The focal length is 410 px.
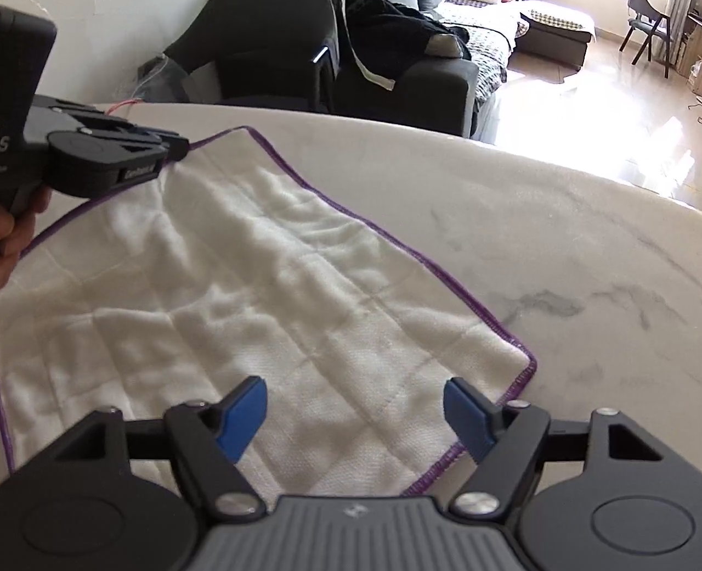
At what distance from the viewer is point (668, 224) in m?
0.259

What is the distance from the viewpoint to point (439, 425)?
180 mm

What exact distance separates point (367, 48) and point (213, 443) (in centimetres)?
111.5

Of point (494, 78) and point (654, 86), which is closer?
point (494, 78)

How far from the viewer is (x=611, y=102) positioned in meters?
2.045

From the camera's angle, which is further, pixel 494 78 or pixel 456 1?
pixel 456 1

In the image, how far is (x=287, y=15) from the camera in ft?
2.800

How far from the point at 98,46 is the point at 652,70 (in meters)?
4.182

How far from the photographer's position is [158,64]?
771 millimetres

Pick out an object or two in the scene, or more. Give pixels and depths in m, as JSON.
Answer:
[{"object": "white towel", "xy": [248, 302], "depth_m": 0.231}, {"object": "marble table", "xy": [593, 259], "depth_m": 0.239}]

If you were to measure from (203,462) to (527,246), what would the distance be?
9.42 inches

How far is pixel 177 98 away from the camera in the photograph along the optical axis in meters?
0.928

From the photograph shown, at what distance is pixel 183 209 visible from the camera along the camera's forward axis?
291 mm

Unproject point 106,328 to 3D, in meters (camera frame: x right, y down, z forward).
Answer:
(-0.155, 0.027, 0.224)

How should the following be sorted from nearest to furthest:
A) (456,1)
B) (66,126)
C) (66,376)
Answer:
(66,126), (66,376), (456,1)

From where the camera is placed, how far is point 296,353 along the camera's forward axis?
0.684 ft

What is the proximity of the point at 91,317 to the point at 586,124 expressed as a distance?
233.7 cm

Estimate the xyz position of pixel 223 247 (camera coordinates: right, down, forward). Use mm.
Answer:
(-85, -25, 262)
